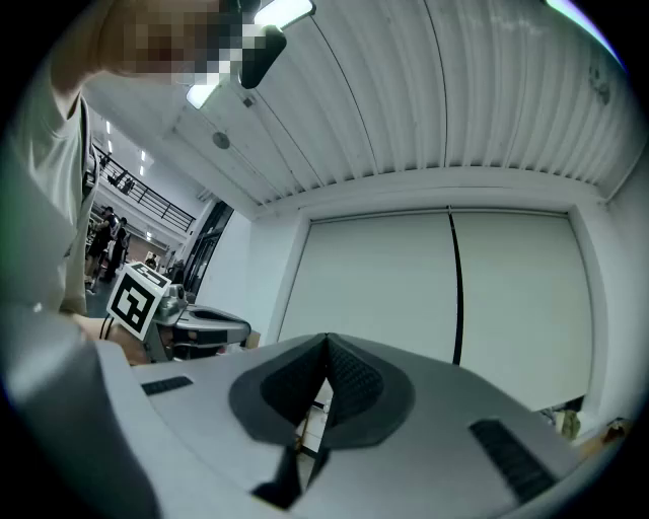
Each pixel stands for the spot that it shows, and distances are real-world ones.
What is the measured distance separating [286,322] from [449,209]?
2242 millimetres

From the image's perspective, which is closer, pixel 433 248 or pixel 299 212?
pixel 433 248

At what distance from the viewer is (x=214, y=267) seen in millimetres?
2834

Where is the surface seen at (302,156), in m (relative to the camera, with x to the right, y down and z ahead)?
(-0.287, -1.211, 1.620)

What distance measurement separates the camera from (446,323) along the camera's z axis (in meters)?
1.034

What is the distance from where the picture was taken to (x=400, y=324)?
1208mm

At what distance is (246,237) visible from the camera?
8.573 feet

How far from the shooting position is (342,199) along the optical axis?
1.848 meters

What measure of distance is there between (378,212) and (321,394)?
6.783ft

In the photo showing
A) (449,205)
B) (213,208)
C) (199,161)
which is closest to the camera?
(449,205)

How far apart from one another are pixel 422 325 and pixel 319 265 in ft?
4.111

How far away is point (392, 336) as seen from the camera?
1194mm

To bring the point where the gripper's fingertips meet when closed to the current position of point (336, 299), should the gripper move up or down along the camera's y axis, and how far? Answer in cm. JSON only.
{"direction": "down", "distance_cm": 37.9}

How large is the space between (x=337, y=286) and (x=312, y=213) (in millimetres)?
1110

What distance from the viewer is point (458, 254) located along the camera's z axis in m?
1.190

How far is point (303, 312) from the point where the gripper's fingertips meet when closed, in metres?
1.681

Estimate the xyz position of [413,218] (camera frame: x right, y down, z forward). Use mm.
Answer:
(964, -446, 1557)

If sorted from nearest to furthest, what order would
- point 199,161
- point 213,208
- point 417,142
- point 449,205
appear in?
point 417,142 → point 449,205 → point 199,161 → point 213,208

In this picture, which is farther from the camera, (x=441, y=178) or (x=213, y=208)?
(x=213, y=208)

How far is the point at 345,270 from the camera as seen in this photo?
1.670 metres

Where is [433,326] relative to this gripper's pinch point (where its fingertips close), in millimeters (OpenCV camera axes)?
(903, 524, 970)

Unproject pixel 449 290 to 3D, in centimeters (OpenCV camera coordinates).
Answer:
(108.0, 28.2, 112.6)

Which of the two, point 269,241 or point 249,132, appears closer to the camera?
point 249,132

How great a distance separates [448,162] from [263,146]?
6.948 ft

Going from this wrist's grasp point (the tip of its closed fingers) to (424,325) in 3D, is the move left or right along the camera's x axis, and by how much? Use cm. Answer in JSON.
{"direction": "right", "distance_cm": 83.4}

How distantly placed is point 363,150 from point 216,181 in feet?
7.385

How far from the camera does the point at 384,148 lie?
1.338 meters
